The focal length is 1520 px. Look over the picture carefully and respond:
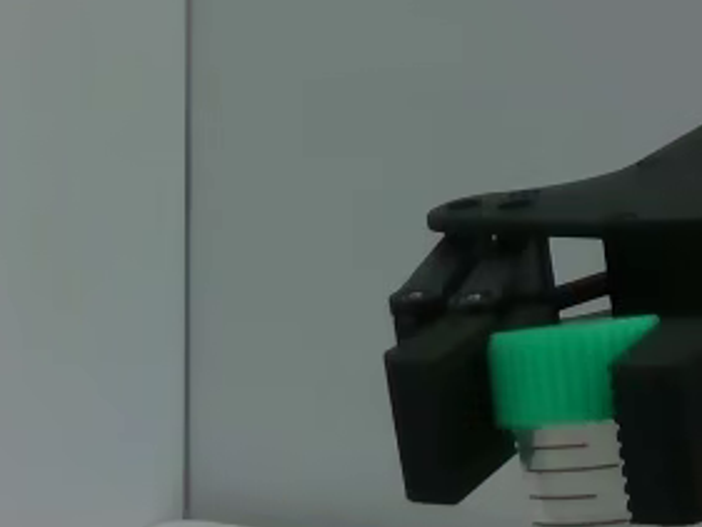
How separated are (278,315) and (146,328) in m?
0.081

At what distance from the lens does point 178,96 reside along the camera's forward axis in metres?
0.820

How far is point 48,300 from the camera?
692 mm

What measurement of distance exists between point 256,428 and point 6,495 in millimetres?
217

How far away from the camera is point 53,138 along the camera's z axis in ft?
2.240

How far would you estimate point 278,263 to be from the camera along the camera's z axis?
0.844 m

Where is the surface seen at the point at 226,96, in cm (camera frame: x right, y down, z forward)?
(-6.9, -9.2, 83.3)

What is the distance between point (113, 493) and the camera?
78.4 cm

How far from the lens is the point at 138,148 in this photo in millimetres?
774

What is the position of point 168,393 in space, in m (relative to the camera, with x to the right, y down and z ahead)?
(-0.102, 0.073, 0.845)

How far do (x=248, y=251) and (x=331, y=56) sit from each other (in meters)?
0.119

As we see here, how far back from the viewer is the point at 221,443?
0.870 meters

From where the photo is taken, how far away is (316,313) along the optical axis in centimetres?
84.4

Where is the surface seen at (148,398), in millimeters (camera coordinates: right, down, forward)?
(-109, 73, 818)

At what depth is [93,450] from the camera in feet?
2.479

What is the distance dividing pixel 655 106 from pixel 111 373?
0.309 m
